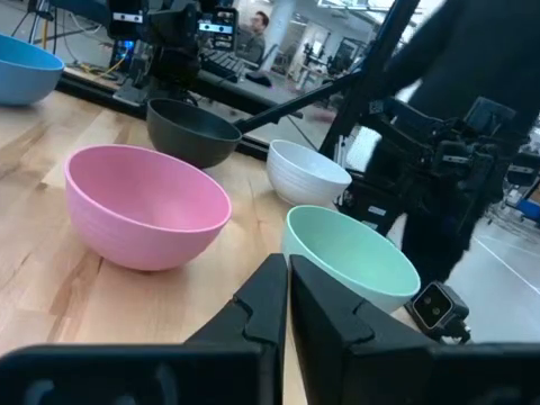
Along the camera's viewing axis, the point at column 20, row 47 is fifty centimetres out.
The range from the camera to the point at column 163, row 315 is twenty-four centimetres.
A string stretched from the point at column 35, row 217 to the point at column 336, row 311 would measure twenty-eight centimetres.
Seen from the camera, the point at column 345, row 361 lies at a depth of six centimetres.
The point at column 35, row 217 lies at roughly twenty-seven centimetres from the camera.
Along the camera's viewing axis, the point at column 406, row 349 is four centimetres out.
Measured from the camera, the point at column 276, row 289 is eight centimetres away.
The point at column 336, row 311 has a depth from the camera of seven centimetres.
